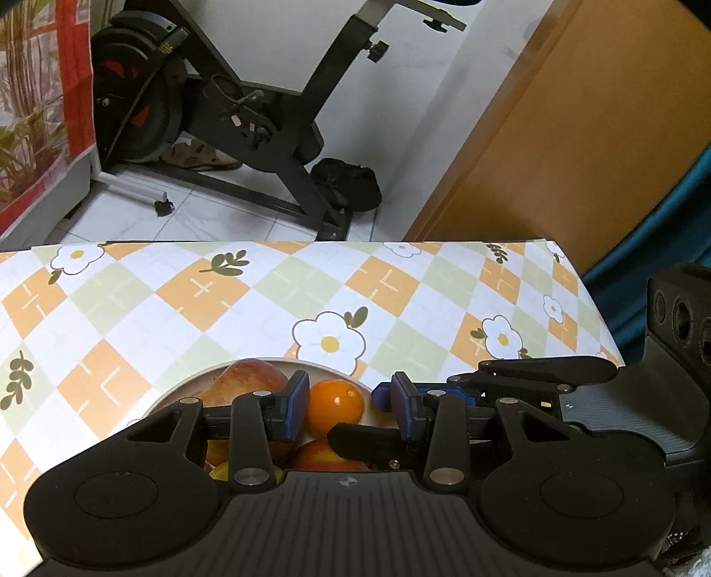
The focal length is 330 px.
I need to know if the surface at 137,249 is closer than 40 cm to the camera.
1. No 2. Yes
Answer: 2.
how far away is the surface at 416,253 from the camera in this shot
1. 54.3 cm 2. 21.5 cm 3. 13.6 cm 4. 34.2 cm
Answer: 4.
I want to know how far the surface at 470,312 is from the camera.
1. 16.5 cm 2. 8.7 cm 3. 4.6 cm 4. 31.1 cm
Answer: 4.
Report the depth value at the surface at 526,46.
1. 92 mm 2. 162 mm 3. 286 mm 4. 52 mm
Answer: 3.
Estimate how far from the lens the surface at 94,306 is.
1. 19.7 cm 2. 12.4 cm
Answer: 1.
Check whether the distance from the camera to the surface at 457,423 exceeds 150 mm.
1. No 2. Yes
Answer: 1.
